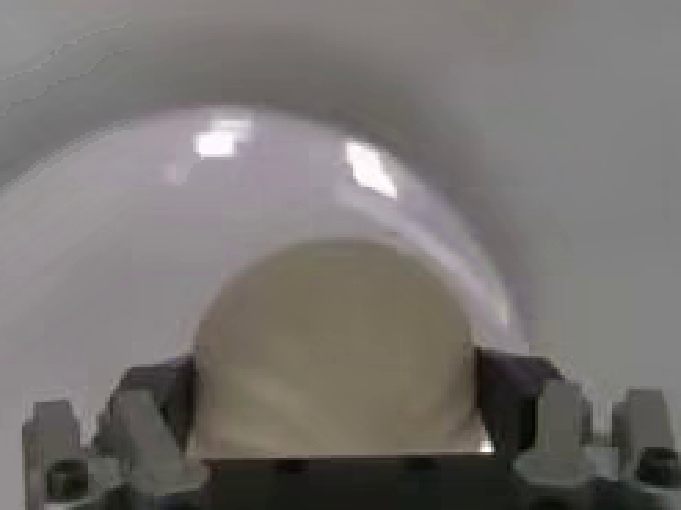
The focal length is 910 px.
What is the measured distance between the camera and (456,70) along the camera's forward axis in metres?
0.482

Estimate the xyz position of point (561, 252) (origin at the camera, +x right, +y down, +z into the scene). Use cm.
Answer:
(11.9, -0.2, 49.7)

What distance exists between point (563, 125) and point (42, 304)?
0.287 m

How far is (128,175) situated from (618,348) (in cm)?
27.9

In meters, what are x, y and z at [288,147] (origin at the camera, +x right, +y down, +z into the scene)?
(-0.026, -0.053, 0.440)

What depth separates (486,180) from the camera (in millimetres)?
487

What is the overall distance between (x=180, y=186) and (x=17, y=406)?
0.424 ft

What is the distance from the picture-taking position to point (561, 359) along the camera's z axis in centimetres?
49.9

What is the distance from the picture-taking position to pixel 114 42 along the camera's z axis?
0.443 metres

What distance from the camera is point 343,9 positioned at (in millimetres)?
468

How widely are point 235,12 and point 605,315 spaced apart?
0.841 feet

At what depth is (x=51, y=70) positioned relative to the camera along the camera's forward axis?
437 mm

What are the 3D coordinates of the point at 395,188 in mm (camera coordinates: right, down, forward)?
(27, -33, 453)

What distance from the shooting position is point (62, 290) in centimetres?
43.2

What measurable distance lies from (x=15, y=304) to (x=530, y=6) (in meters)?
0.309

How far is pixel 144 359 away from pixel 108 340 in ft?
0.065

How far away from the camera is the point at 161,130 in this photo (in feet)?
1.391

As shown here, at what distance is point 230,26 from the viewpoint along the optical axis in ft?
1.493
